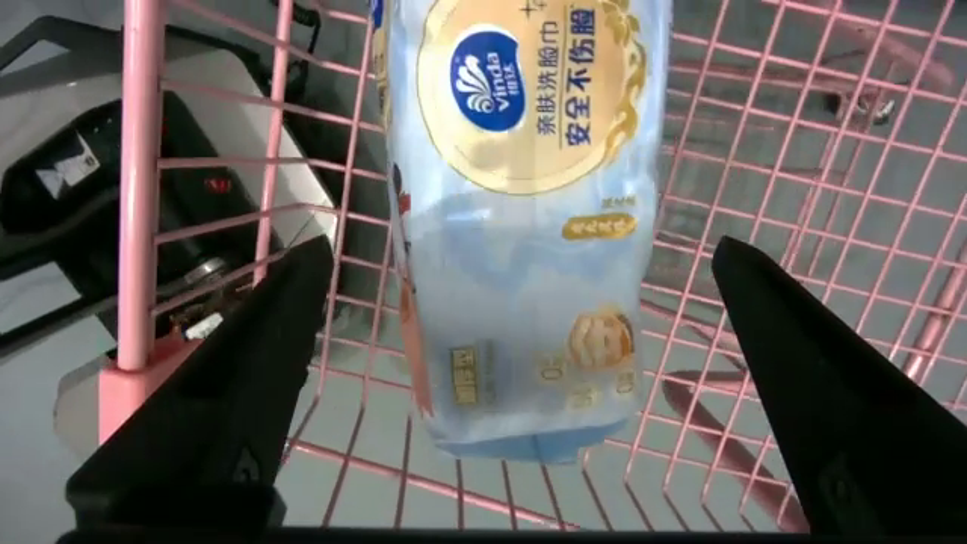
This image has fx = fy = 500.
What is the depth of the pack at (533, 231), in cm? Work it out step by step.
True size ≈ 7.8 cm
Endpoints: (393, 231), (653, 231)
Size in pixels = 653 - 393 = 260 px
Distance = focal length * true size / size in pixels = 500 * 7.8 / 260 = 15.0 cm
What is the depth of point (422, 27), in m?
0.13
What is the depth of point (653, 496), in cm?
90.1
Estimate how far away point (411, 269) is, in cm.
14.9
